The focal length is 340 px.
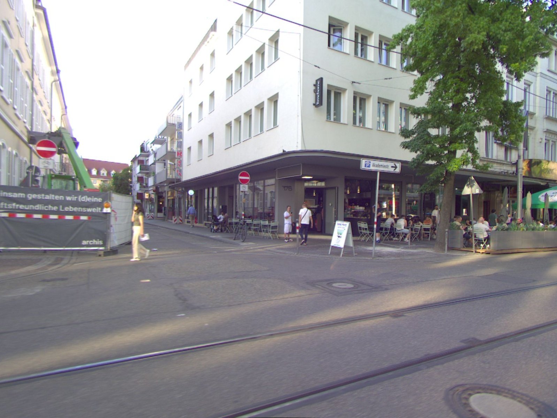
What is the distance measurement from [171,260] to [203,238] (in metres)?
6.96

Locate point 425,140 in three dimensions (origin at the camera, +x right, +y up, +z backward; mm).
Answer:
(6004, 2694, -13998)

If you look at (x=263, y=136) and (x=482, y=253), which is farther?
(x=263, y=136)

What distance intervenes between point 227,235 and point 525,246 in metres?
13.9

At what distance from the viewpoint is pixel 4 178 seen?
14.8 meters

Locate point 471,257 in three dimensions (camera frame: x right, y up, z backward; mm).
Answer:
(6697, -1622, -11806)

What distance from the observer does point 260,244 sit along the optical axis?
14113mm

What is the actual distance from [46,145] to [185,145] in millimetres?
22920

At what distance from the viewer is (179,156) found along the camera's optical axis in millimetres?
36666

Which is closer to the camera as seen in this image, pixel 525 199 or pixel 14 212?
pixel 14 212

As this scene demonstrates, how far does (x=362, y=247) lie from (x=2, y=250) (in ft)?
38.9

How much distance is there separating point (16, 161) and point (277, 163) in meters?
13.1

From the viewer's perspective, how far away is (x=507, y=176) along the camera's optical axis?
19.8 m

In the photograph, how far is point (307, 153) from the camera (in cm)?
1356

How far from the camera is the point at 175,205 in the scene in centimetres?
3769

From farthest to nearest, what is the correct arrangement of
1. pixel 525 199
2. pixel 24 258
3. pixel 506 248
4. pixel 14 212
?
pixel 525 199 > pixel 506 248 > pixel 14 212 > pixel 24 258

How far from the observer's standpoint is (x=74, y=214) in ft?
35.4

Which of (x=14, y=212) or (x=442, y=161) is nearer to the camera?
(x=14, y=212)

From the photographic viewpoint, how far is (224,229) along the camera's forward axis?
22.5m

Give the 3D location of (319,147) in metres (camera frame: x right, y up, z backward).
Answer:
(1.91, 2.75, -16.05)

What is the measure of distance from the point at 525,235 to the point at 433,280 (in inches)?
416

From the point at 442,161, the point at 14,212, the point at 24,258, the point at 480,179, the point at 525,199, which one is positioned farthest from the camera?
the point at 480,179

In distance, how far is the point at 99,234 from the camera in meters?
11.1
